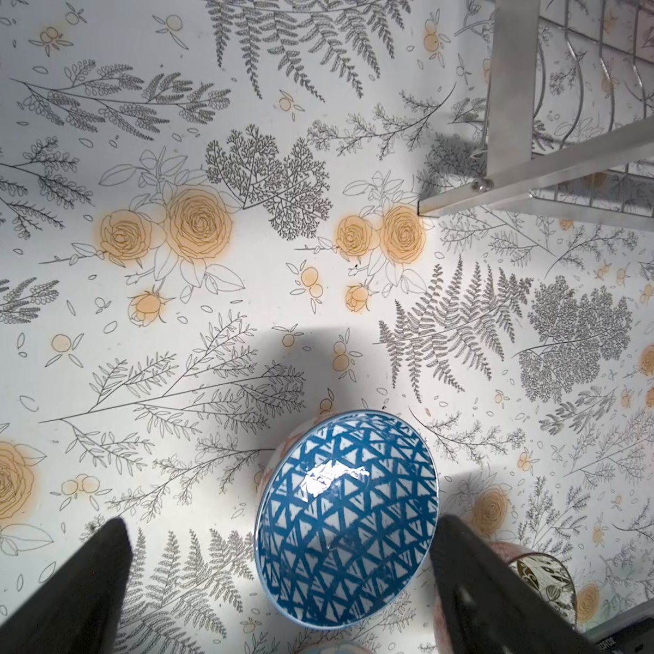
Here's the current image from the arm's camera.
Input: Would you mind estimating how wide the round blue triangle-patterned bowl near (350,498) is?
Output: about 0.103 m
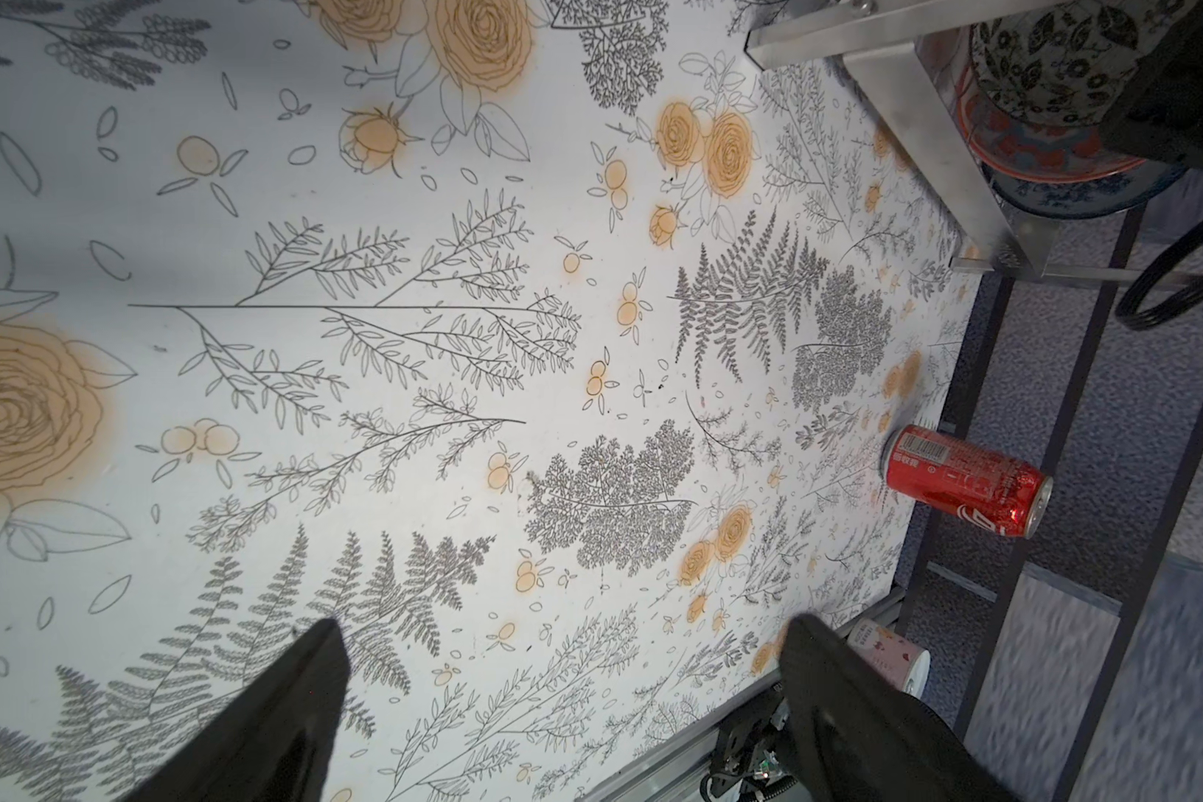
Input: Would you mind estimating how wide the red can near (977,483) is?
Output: about 0.061 m
